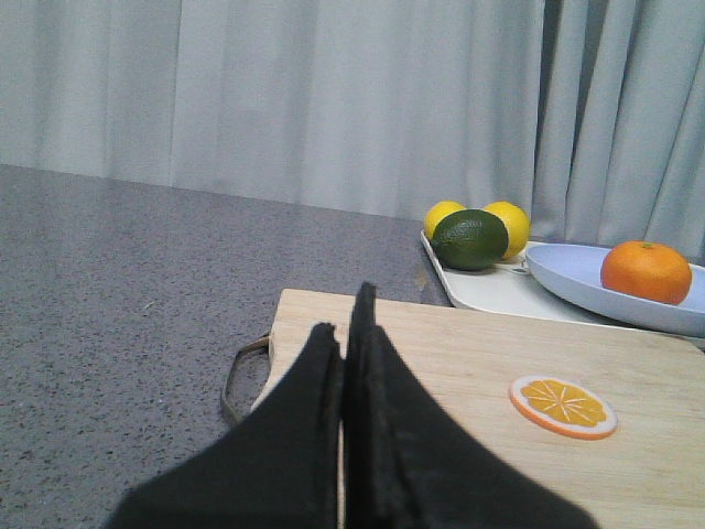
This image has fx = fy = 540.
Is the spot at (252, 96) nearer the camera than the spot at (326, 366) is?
No.
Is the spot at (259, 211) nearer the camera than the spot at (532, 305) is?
No.
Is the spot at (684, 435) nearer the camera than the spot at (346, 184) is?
Yes.
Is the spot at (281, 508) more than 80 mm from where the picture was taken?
No.
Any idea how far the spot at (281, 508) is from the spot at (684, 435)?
321 mm.
